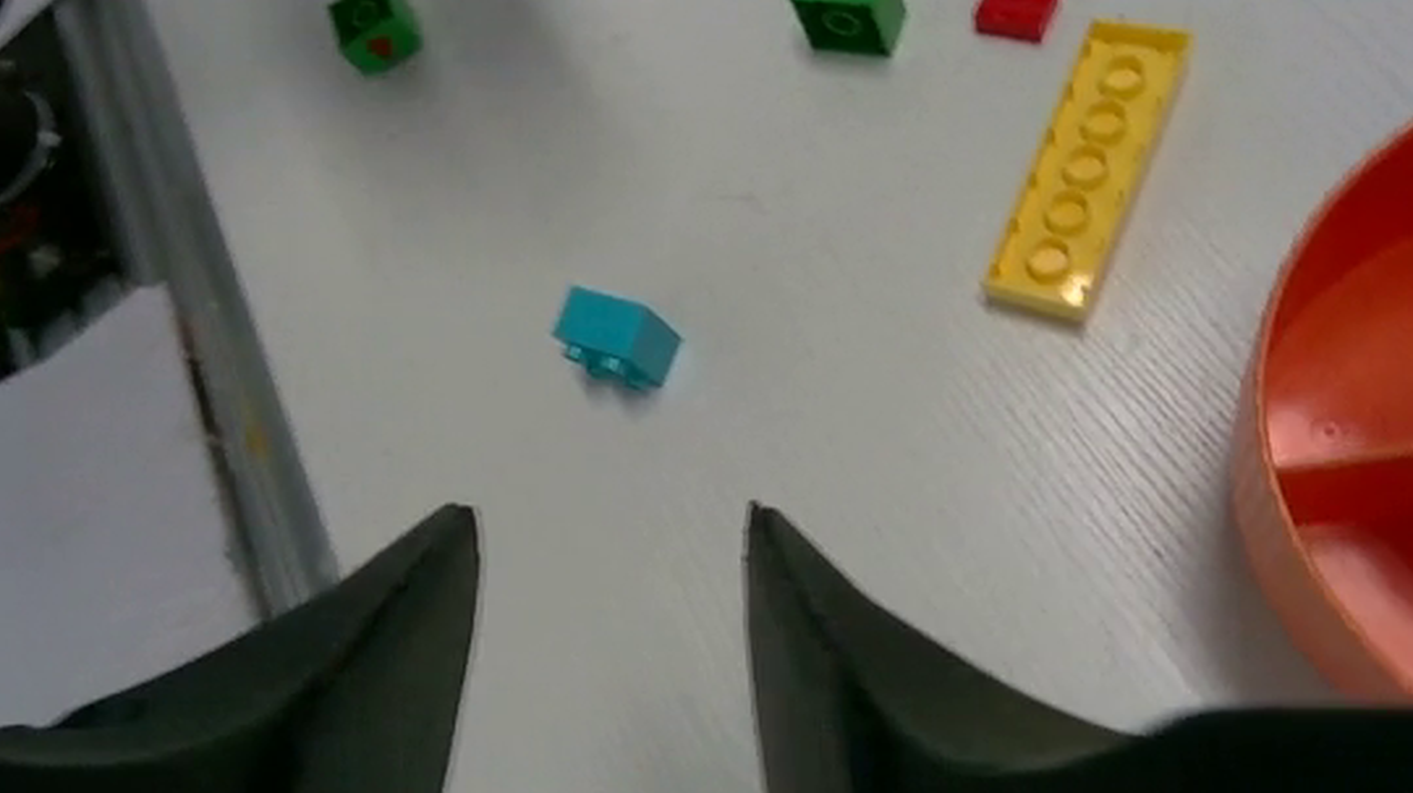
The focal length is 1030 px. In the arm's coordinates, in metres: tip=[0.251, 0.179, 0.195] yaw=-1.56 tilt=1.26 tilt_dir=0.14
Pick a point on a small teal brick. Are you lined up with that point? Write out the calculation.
Small teal brick: pixel (616, 336)
Spot straight below the gripper: (863, 661)
Offset right in the image ≈ -0.069 m
Offset up in the image ≈ 0.105 m
Image right, in the arm's axes = (cos(yaw), sin(yaw)) = (cos(-1.56), sin(-1.56)) = (0.011, -1.000)
Image up, in the arm's axes = (-sin(yaw), cos(yaw)) = (1.000, 0.011)
Move = offset right × image right + offset up × image up = -0.069 × (0.011, -1.000) + 0.105 × (1.000, 0.011) = (0.104, 0.070) m
Goal = tip + move = (0.251, 0.179) + (0.104, 0.070) = (0.355, 0.249) m
Distance to move = √(0.104² + 0.070²) = 0.125 m
Lined up (within 0.02 m)? 0.125 ≥ 0.02, so no
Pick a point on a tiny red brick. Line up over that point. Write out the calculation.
Tiny red brick: pixel (1016, 9)
Spot straight below the gripper: (863, 661)
Offset right in the image ≈ 0.068 m
Offset up in the image ≈ 0.208 m
Image right, in the arm's axes = (cos(yaw), sin(yaw)) = (cos(-1.56), sin(-1.56)) = (0.011, -1.000)
Image up, in the arm's axes = (-sin(yaw), cos(yaw)) = (1.000, 0.011)
Move = offset right × image right + offset up × image up = 0.068 × (0.011, -1.000) + 0.208 × (1.000, 0.011) = (0.209, -0.066) m
Goal = tip + move = (0.251, 0.179) + (0.209, -0.066) = (0.460, 0.113) m
Distance to move = √(0.209² + (-0.066)²) = 0.219 m
Lined up before moving (within 0.02 m)? 0.219 ≥ 0.02, so no
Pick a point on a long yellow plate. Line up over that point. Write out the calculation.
Long yellow plate: pixel (1121, 85)
Spot straight below the gripper: (863, 661)
Offset right in the image ≈ 0.095 m
Offset up in the image ≈ 0.171 m
Image right, in the arm's axes = (cos(yaw), sin(yaw)) = (cos(-1.56), sin(-1.56)) = (0.011, -1.000)
Image up, in the arm's axes = (-sin(yaw), cos(yaw)) = (1.000, 0.011)
Move = offset right × image right + offset up × image up = 0.095 × (0.011, -1.000) + 0.171 × (1.000, 0.011) = (0.172, -0.093) m
Goal = tip + move = (0.251, 0.179) + (0.172, -0.093) = (0.423, 0.086) m
Distance to move = √(0.172² + (-0.093)²) = 0.196 m
Lined up before moving (within 0.02 m)? 0.196 ≥ 0.02, so no
